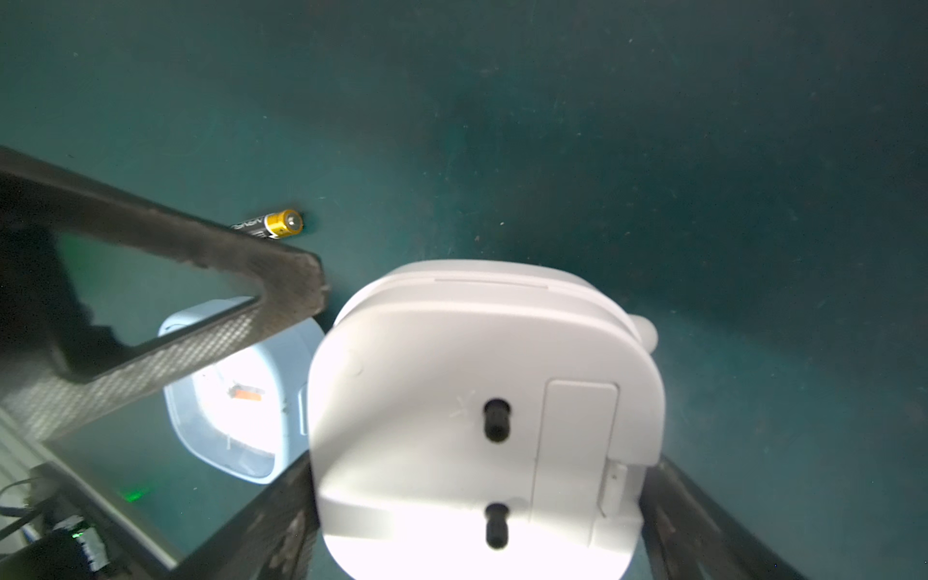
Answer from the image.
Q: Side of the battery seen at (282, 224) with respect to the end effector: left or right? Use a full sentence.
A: To grasp the battery seen at (282, 224), the jaws have to slide left.
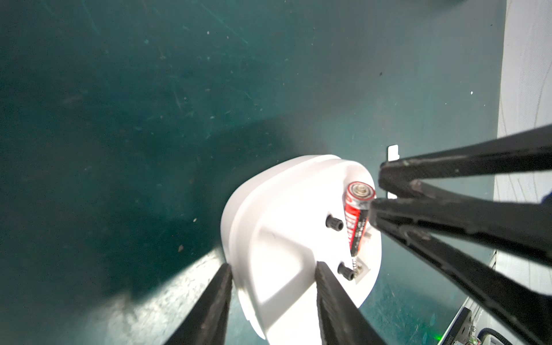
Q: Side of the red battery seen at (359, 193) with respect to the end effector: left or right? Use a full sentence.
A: To grasp the red battery seen at (359, 193), the jaws have to slide right.
